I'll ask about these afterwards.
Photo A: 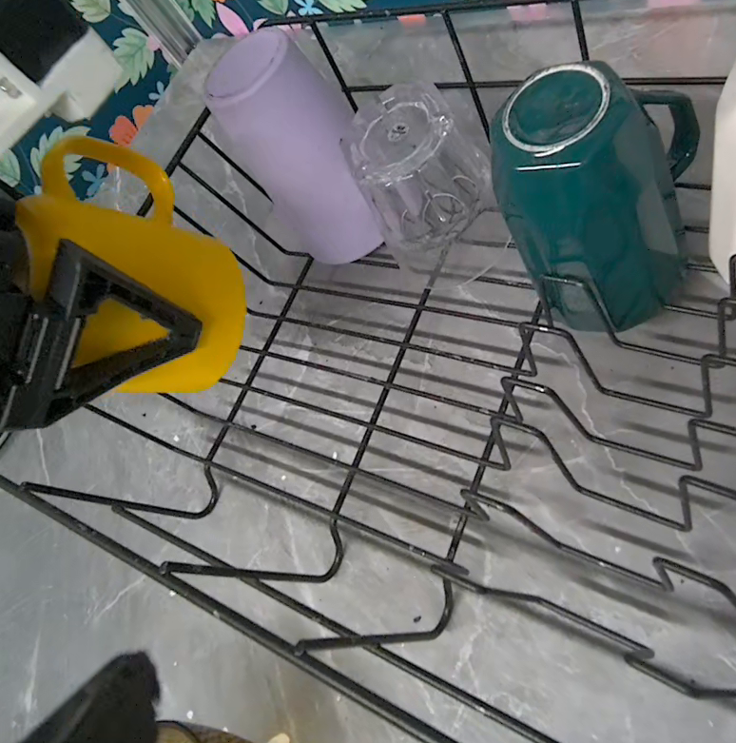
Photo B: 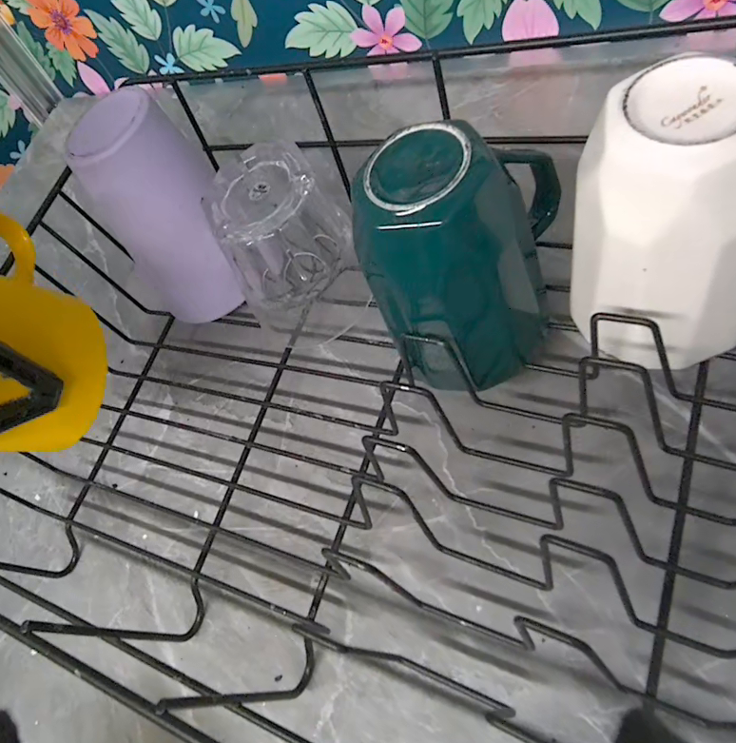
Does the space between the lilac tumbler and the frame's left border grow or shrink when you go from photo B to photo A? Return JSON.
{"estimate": "grow"}
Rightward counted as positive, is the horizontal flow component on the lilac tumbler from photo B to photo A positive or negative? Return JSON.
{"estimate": "positive"}
